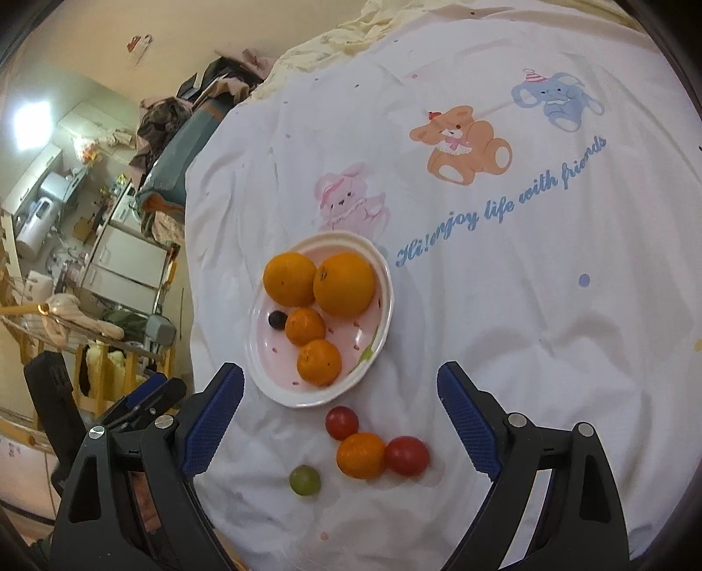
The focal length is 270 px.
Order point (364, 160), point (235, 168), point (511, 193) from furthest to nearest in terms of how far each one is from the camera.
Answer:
point (235, 168), point (364, 160), point (511, 193)

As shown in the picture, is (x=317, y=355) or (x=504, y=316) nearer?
(x=504, y=316)

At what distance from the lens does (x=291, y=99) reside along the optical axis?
0.477 meters

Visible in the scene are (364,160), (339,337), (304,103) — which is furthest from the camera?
(304,103)

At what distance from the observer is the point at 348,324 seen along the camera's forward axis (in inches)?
10.98

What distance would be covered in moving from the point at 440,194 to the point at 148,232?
37.38 inches

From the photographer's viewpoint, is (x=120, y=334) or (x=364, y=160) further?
(x=120, y=334)

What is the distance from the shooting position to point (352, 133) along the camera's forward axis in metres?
0.371

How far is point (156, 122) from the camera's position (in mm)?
592

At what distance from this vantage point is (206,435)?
0.073 metres

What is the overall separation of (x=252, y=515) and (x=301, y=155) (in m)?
0.530

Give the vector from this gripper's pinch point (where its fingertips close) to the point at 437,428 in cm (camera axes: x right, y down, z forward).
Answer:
(7.3, 6.6, 4.8)

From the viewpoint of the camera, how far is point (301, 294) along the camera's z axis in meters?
0.290

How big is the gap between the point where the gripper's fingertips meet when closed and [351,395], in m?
0.129

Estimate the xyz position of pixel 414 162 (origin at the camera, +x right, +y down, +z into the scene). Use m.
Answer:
(0.085, -0.150, 0.279)

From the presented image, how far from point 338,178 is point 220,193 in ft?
0.984

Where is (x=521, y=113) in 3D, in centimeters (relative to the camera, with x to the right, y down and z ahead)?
(20.7, -20.4, 20.5)

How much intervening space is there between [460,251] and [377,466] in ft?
0.617

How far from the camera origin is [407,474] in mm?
163

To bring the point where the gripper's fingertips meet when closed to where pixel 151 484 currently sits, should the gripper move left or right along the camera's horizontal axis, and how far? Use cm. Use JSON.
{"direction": "left", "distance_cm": 4.8}

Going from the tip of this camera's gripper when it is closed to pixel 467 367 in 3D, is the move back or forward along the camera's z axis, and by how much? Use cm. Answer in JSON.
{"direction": "forward", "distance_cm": 5.3}

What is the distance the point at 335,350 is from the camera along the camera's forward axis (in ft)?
0.826

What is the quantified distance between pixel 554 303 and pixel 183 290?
2176 millimetres

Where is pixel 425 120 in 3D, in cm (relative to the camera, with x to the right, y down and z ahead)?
(11.1, -22.4, 28.9)

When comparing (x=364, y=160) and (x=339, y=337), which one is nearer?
(x=339, y=337)

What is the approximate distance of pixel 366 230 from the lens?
0.294 m

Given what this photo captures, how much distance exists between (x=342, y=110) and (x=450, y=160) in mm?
271
